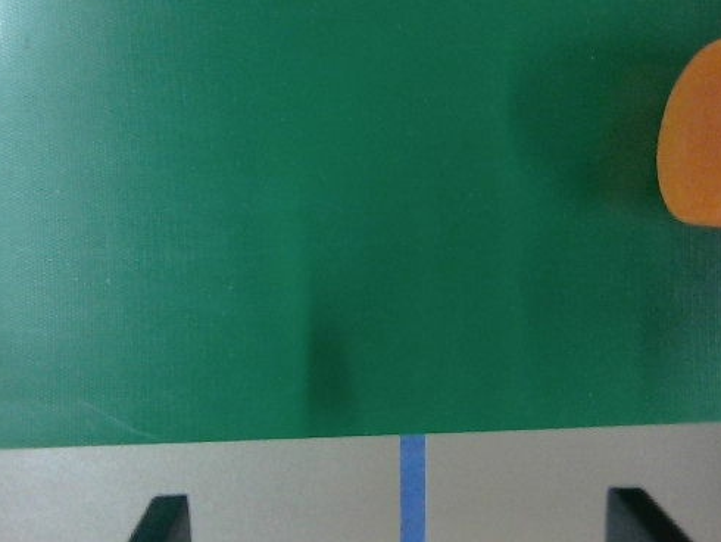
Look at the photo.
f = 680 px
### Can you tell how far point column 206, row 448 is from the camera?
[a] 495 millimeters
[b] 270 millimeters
b

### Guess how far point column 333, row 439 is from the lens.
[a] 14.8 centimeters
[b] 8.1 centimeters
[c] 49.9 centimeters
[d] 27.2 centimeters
d

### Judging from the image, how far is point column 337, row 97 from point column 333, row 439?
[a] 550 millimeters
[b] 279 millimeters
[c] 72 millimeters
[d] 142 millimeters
d

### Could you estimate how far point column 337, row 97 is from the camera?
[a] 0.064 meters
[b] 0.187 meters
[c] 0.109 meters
b

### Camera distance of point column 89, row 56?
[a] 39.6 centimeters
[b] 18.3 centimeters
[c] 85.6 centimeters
b

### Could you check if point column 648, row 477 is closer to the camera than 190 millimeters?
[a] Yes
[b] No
b

